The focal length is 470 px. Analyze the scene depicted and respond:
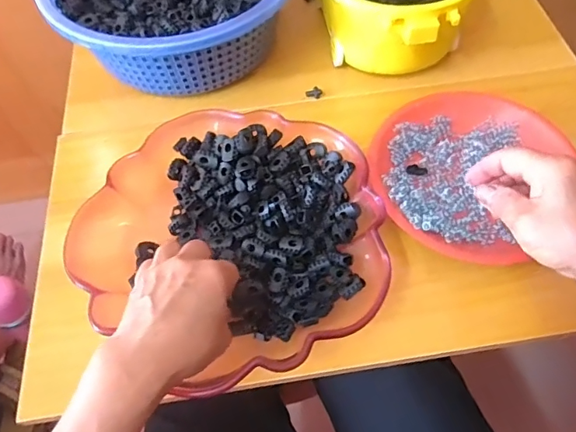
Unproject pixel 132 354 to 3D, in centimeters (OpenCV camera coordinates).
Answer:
(-9.2, 8.2, 28.2)

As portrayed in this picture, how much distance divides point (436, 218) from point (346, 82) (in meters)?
0.23

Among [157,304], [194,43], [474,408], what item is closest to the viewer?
[157,304]

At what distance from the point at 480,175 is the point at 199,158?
0.800 feet

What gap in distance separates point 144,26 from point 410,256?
13.54 inches

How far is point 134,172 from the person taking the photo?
0.43 m

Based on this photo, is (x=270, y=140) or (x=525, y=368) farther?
(x=525, y=368)

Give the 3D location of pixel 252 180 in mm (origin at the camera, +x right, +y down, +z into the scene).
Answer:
(-32, -32, 425)

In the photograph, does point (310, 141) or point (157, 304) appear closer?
point (157, 304)

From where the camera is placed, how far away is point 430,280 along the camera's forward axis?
0.42 metres

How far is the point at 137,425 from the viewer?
0.27 metres

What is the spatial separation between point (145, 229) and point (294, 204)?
0.14m

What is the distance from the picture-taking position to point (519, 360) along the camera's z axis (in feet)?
2.66

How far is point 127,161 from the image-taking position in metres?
0.42

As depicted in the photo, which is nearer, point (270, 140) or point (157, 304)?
point (157, 304)

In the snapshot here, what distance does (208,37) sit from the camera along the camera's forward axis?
0.46 metres

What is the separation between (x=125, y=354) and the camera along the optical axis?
0.28m

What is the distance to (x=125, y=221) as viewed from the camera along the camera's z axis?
1.370ft

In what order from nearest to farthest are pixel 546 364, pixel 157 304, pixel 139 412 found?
pixel 139 412, pixel 157 304, pixel 546 364

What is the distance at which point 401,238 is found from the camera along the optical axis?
1.436 feet

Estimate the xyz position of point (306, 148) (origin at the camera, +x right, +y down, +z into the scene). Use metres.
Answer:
(0.017, -0.063, 0.438)

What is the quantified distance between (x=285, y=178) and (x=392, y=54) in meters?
0.19

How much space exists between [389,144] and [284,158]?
0.12 metres
